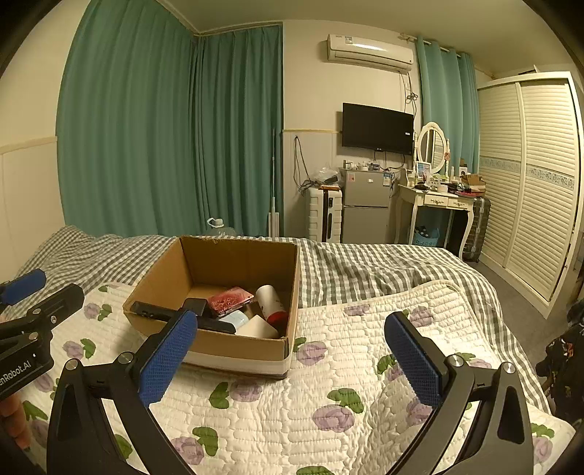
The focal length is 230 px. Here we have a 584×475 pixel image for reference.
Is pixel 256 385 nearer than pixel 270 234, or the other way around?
pixel 256 385

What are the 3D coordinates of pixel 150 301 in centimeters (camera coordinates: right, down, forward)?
(-21.6, 8.5, 28.8)

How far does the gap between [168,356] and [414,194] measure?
2011mm

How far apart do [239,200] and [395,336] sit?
2347 mm

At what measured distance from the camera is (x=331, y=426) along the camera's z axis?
0.644 ft

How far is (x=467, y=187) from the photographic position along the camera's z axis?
5.369ft

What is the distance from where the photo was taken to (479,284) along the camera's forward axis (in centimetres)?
32.4

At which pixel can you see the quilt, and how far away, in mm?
[329,402], 229 mm

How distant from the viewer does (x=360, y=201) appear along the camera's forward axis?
5.911 feet

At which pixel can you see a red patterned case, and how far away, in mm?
[230, 300], 367 mm

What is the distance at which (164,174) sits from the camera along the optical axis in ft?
5.219

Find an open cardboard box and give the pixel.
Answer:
(256, 349)

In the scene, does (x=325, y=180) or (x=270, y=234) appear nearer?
(x=325, y=180)

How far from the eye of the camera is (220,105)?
192.9cm

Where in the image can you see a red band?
[277, 319]

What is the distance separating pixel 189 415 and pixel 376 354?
27.9 centimetres

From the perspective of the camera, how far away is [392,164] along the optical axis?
199.5cm

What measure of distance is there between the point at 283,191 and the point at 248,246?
75.18 inches

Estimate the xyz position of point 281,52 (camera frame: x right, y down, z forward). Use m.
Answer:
(-0.109, -1.972, 1.674)

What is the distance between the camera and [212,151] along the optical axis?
210.9cm
